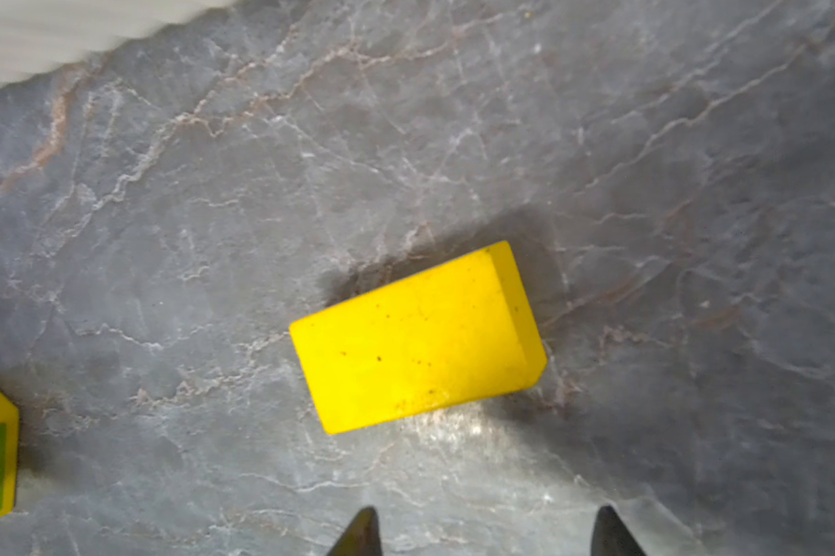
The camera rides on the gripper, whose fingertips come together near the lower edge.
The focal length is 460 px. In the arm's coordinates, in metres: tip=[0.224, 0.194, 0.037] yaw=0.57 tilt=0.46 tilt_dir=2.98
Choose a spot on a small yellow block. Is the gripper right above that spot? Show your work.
Small yellow block: pixel (435, 341)
Spot straight below the gripper: (517, 471)
Offset right in the picture ≈ -0.016 m
Offset up in the picture ≈ 0.035 m
Picture right, in the arm's axes = (cos(yaw), sin(yaw)) = (cos(0.57), sin(0.57)) = (0.842, 0.540)
Picture up, in the arm's axes = (-sin(yaw), cos(yaw)) = (-0.540, 0.842)
Move = offset right × picture right + offset up × picture up = -0.016 × (0.842, 0.540) + 0.035 × (-0.540, 0.842) = (-0.032, 0.021) m
New position = tip + move = (0.224, 0.194) + (-0.032, 0.021) = (0.192, 0.215) m
Length of the move = √((-0.032)² + 0.021²) = 0.038 m
Lined up (within 0.02 m)? 0.038 ≥ 0.02, so no
